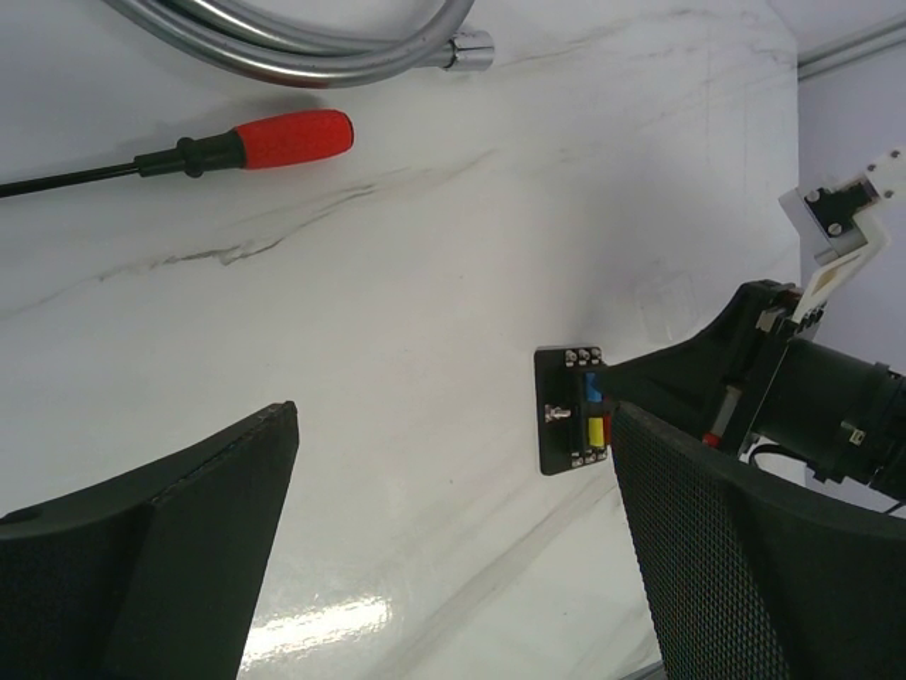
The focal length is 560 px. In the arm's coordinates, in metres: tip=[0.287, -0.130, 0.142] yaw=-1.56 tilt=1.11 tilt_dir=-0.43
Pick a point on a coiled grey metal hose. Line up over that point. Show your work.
Coiled grey metal hose: at (228, 34)
Spot straight below the gripper: (246, 396)
Gap right in the picture ≈ -0.017 m
Gap up in the picture ≈ 0.157 m
Picture right, in the arm's axes = (cos(yaw), sin(yaw)) = (cos(-1.56), sin(-1.56)) = (0.011, -1.000)
Picture up, in the arm's axes = (-sin(yaw), cos(yaw)) = (1.000, 0.011)
Move = gap right · picture right + gap up · picture up = -0.017 · (0.011, -1.000) + 0.157 · (1.000, 0.011) = (0.157, 0.019) m
Goal = tip + move = (0.287, -0.130) + (0.157, 0.019) = (0.444, -0.111) m
Length of the move = √(0.157² + 0.019²) = 0.158 m
Already lined up (within 0.02 m)? 0.158 ≥ 0.02, so no
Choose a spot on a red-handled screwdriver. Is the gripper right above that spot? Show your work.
Red-handled screwdriver: at (306, 135)
Spot straight below the gripper: (246, 396)
Gap right in the picture ≈ 0.017 m
Gap up in the picture ≈ 0.120 m
Picture right, in the arm's axes = (cos(yaw), sin(yaw)) = (cos(-1.56), sin(-1.56)) = (0.011, -1.000)
Picture up, in the arm's axes = (-sin(yaw), cos(yaw)) = (1.000, 0.011)
Move = gap right · picture right + gap up · picture up = 0.017 · (0.011, -1.000) + 0.120 · (1.000, 0.011) = (0.120, -0.016) m
Goal = tip + move = (0.287, -0.130) + (0.120, -0.016) = (0.407, -0.146) m
Length of the move = √(0.120² + (-0.016)²) = 0.121 m
Lined up (within 0.02 m)? 0.121 ≥ 0.02, so no
